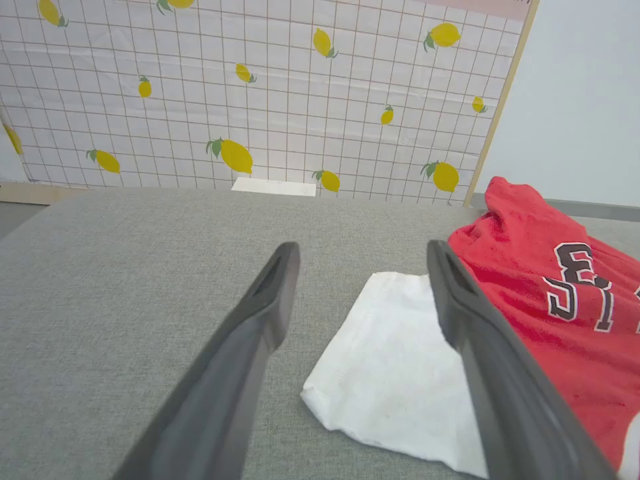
<question>depth of the lemon-print screen @ (x=224, y=101)</question>
<answer>The lemon-print screen @ (x=224, y=101) appears at a camera distance of 74.0 cm.</answer>
<question>Which one's further back, the point at (x=351, y=446) or the point at (x=1, y=51)?</question>
<answer>Given the point at (x=351, y=446) and the point at (x=1, y=51), the farther one from the lens is the point at (x=1, y=51).</answer>
<question>Estimate depth: the point at (x=420, y=332).</question>
<answer>The point at (x=420, y=332) lies at roughly 22.7 cm from the camera.</answer>
<question>Given 20 cm, is the point at (x=482, y=247) nearer the camera than that? (Y/N)</question>
<answer>N</answer>
<question>Between the point at (x=266, y=98) and the point at (x=420, y=332), how far is it?</question>
<answer>distance from the point at (x=420, y=332) to the point at (x=266, y=98) is roughly 66.5 cm</answer>
<question>What's the distance from my viewpoint to the point at (x=533, y=85)?</question>
<answer>From the look of it, the point at (x=533, y=85) is 84.6 cm from the camera.</answer>
